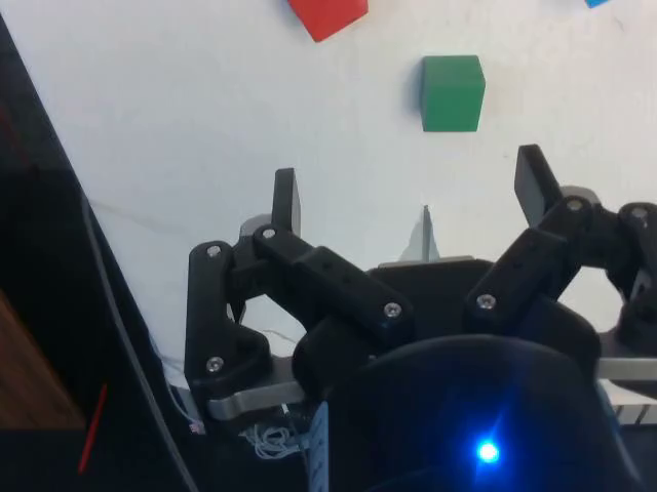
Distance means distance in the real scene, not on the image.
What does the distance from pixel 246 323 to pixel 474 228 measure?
33.7cm

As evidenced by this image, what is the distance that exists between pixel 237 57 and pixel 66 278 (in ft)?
3.184

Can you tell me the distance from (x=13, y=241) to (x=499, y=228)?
1.195 metres

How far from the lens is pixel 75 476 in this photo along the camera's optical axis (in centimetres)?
110.1

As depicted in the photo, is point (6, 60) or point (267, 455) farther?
point (6, 60)

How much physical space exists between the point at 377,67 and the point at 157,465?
2.760 ft

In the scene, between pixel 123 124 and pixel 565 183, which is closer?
pixel 123 124

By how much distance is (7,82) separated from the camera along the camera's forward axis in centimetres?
152.7

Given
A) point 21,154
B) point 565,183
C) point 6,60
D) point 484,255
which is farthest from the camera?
point 21,154

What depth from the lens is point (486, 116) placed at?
24.20 inches

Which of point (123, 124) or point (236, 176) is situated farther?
point (236, 176)

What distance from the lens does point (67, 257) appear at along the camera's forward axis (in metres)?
1.419

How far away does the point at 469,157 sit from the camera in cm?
65.1

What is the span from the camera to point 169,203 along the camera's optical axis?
27.86 inches

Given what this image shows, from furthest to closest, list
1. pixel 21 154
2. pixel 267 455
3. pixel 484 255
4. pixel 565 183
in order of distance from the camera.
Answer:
pixel 21 154 → pixel 267 455 → pixel 484 255 → pixel 565 183

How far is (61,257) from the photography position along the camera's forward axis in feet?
4.660

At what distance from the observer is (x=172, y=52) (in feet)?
1.884

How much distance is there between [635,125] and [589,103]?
58 millimetres

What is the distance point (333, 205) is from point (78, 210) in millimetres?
1018

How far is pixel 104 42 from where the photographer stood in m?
0.569

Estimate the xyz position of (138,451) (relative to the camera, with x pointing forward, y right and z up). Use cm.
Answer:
(113.0, -34.6, -35.0)

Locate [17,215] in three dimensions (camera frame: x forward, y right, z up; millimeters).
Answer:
(1528, -758, 100)

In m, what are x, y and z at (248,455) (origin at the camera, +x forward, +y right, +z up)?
(1.112, -0.145, -0.353)
